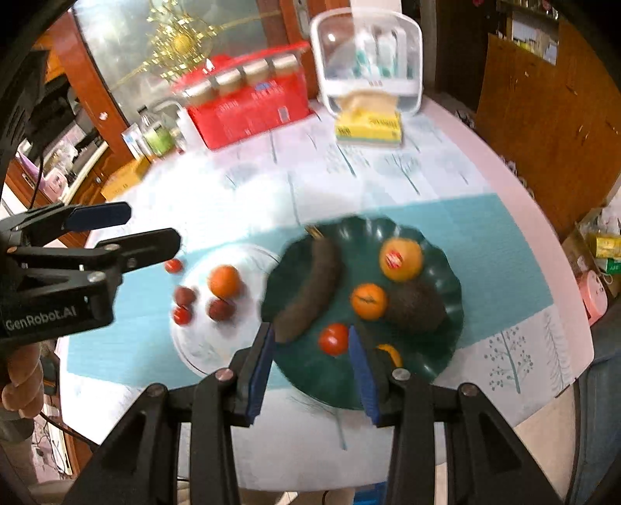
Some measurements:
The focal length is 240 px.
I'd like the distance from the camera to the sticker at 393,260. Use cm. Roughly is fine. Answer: roughly 25 centimeters
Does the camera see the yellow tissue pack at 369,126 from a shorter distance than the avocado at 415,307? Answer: no
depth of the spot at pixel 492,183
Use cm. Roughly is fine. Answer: roughly 34 centimeters
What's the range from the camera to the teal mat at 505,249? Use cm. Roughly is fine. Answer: roughly 28 centimeters
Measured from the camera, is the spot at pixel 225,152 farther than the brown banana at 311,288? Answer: yes
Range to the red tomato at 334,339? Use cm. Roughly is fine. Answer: roughly 23 centimeters
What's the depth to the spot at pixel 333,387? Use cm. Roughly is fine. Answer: roughly 22 centimeters
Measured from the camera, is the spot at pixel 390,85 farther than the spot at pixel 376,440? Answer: yes
